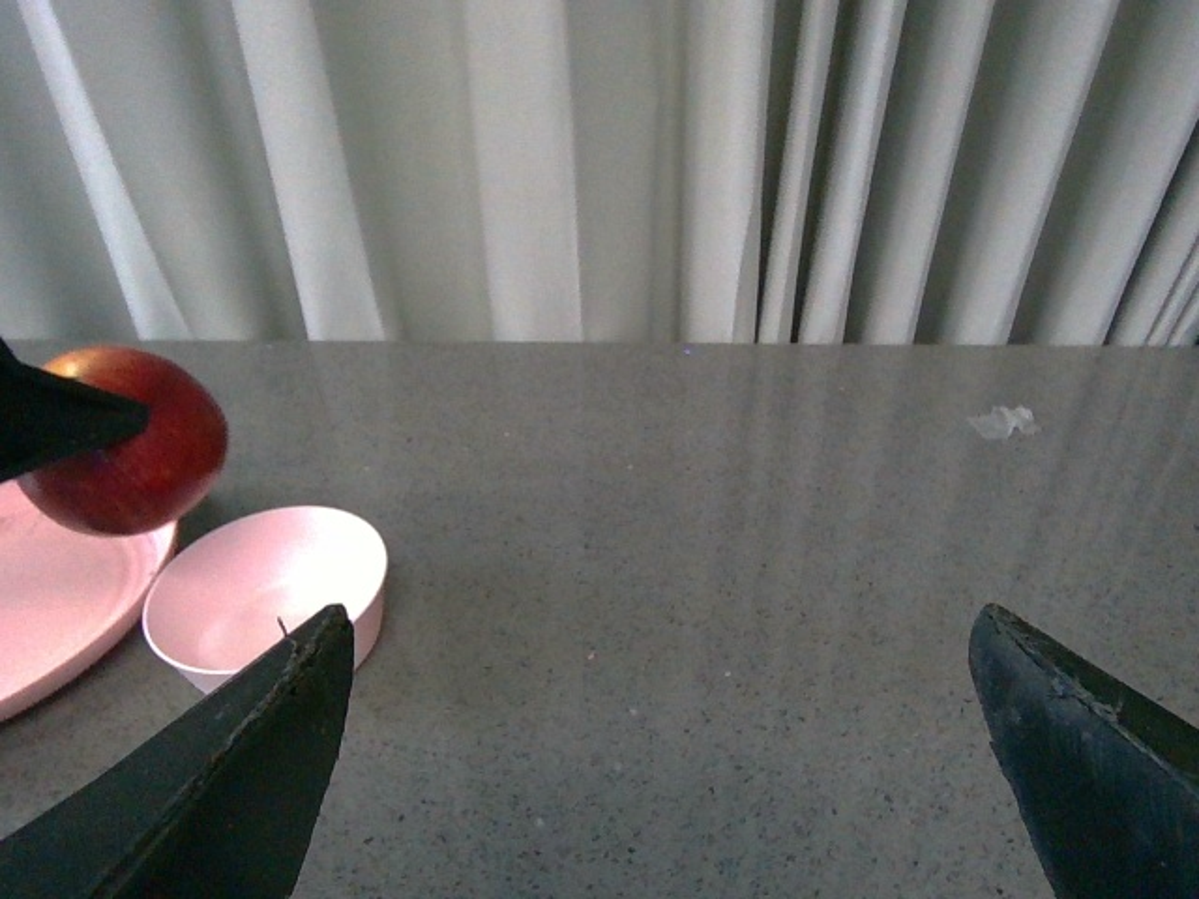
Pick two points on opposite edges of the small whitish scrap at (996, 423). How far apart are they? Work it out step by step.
Actual span: about 5.2 cm
Endpoints: (971, 423), (1036, 423)
Span in pixels = 1036 - 971 = 65 px
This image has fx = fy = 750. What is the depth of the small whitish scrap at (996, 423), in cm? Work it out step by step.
Depth = focal length * actual span / span in pixels = 750 * 5.2 / 65 = 60.0 cm
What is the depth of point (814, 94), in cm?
56.5
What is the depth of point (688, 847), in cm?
30.8
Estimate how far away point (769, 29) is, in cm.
53.9
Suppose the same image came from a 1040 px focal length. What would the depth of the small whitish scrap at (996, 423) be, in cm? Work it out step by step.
Depth = focal length * actual span / span in pixels = 1040 * 5.2 / 65 = 83.2 cm
